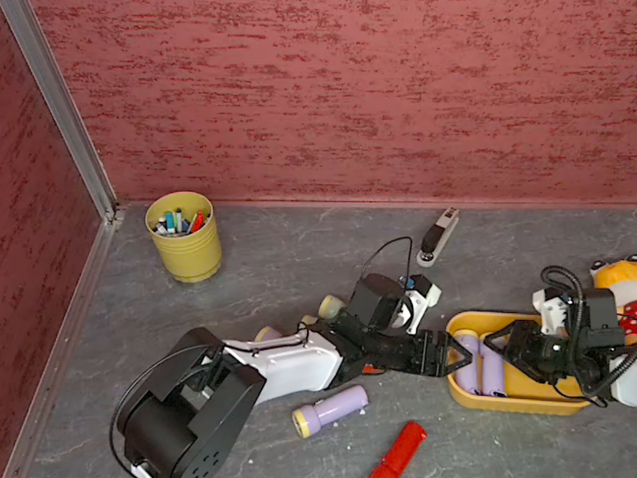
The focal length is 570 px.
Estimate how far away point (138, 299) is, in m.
1.079
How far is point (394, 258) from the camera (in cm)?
114.4
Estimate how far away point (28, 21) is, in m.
0.925
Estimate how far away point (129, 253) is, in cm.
115.6
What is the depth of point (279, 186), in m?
1.233
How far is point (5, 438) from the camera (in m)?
0.922
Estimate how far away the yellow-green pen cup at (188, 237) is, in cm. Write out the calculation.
Endpoints: (159, 251), (216, 223)
Actual size ~ 11.0 cm
Apparent size = sqrt((216 - 159)**2 + (251 - 223)**2) = 64 px
Distance = focal length * actual size / apparent size = 570 * 11.0 / 64 = 98.0 cm
